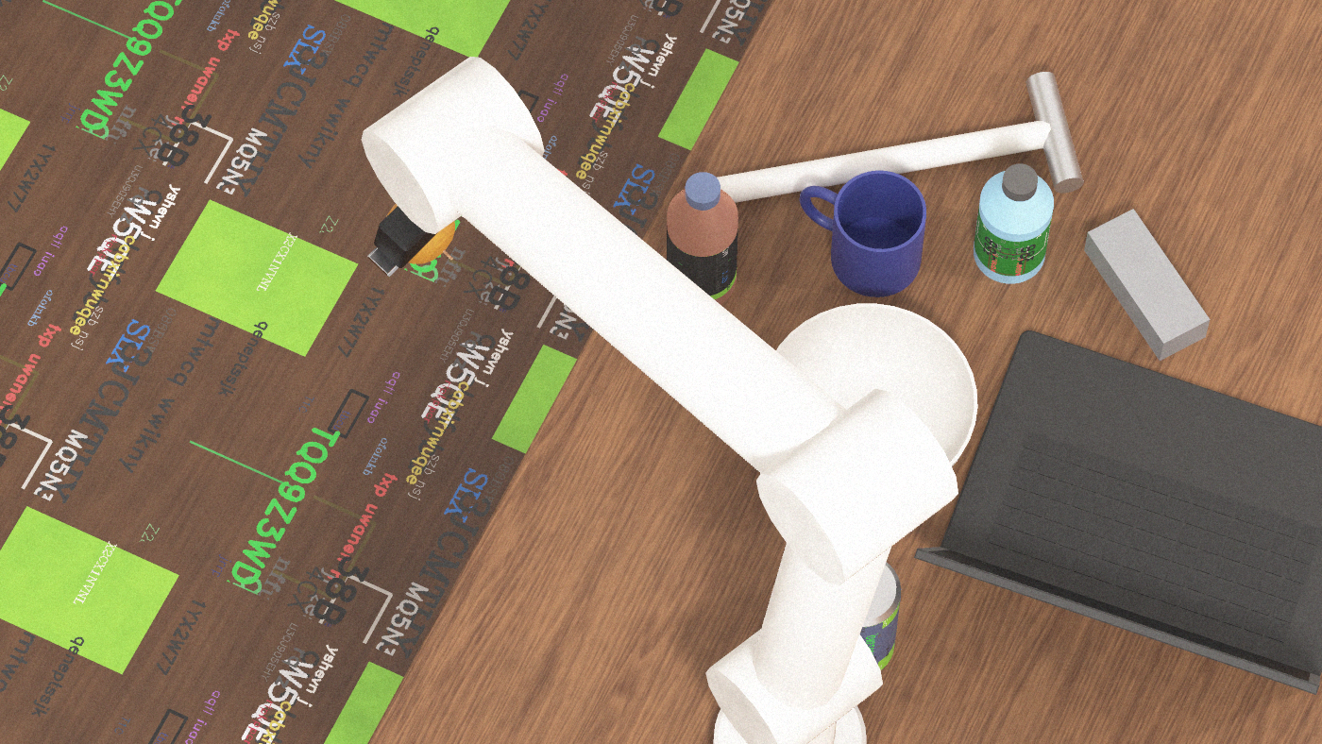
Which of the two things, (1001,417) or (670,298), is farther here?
(1001,417)

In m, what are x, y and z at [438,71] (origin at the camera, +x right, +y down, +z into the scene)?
(-0.236, -0.319, 4.639)

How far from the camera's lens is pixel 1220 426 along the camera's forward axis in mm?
3776

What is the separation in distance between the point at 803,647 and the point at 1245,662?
0.393 m

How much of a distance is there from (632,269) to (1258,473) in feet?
2.555

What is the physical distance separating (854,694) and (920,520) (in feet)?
1.473

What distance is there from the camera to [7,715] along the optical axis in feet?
14.176

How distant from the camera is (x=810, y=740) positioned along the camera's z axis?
11.488 ft

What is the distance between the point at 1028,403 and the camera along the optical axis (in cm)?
378.6

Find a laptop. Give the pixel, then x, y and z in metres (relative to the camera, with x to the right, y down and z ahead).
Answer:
[1148,509], at (0.417, 0.117, 3.741)

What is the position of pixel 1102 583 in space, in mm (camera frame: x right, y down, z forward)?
(374, 179, 3713)

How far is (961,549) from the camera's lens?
12.226 ft

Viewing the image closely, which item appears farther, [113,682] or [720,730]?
[113,682]

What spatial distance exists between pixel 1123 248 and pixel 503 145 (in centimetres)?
72.4

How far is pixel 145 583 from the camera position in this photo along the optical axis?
4.382 meters

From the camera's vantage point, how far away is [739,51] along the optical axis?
15.251 feet

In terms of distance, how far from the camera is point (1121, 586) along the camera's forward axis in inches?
146.06

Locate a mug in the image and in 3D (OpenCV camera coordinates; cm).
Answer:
(872, 231), at (18.7, -12.4, 386.8)

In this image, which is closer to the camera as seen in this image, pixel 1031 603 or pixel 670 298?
pixel 670 298
